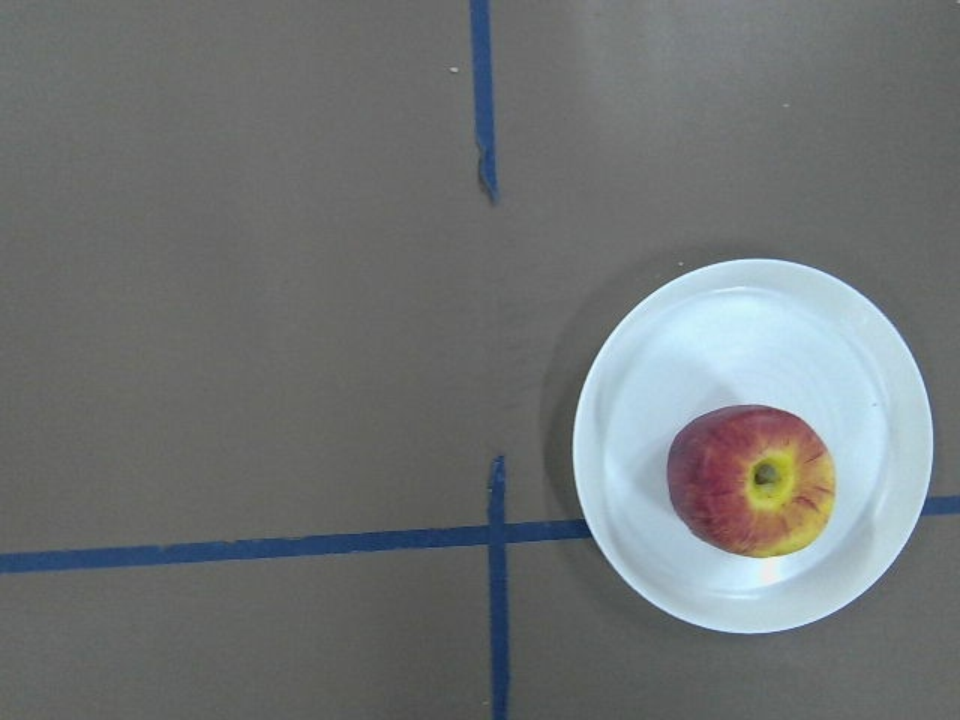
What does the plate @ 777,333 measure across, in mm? 187 mm
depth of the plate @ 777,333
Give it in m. Maybe 0.362 m.
